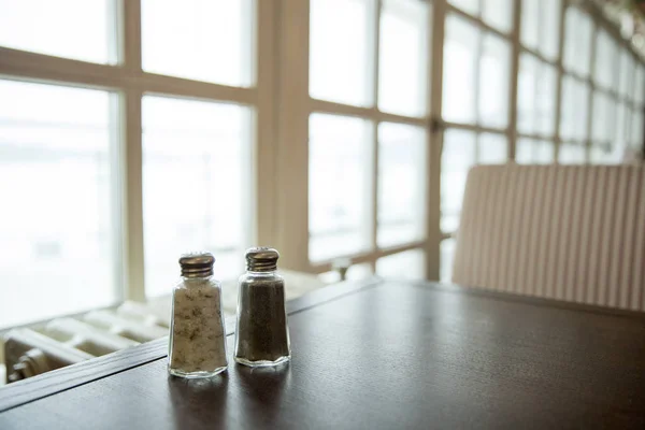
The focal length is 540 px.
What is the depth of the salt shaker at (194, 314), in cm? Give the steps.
Opposite edges: (198, 252), (197, 378)
Physical span: about 12.0 cm
Span in the image = sqrt((198 - 197)^2 + (378 - 252)^2) = 126 px
Distance = focal length * physical span / span in the image = 540 * 12.0 / 126 = 51.4 cm
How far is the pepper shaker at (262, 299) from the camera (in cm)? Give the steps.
Opposite edges: (262, 247), (262, 367)
Physical span: about 12.3 cm
Span in the image = 367 - 247 = 120 px
Distance = focal length * physical span / span in the image = 540 * 12.3 / 120 = 55.4 cm
